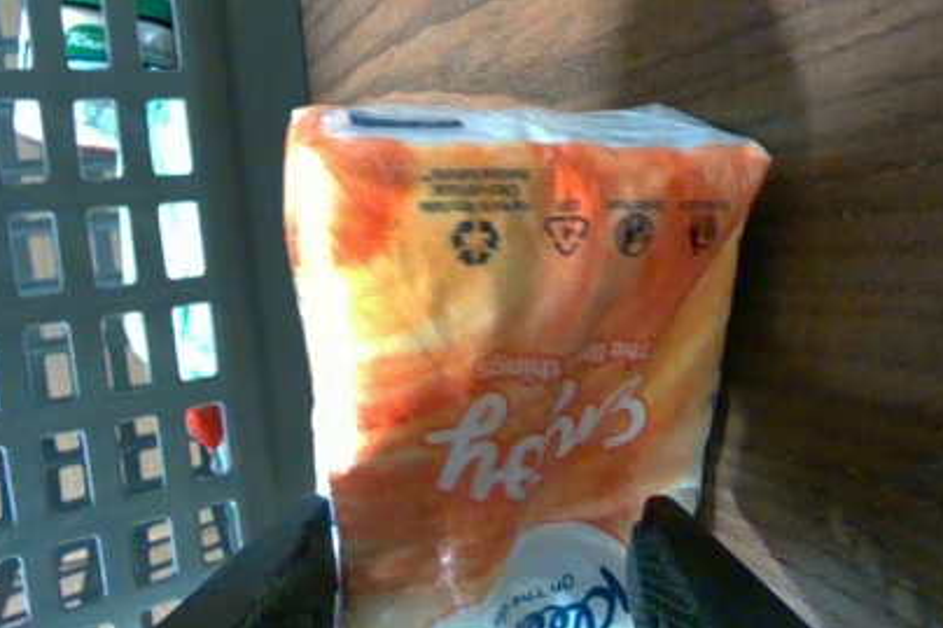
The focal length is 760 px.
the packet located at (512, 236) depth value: 0.075 meters
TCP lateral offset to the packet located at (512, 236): Right 0.005 meters
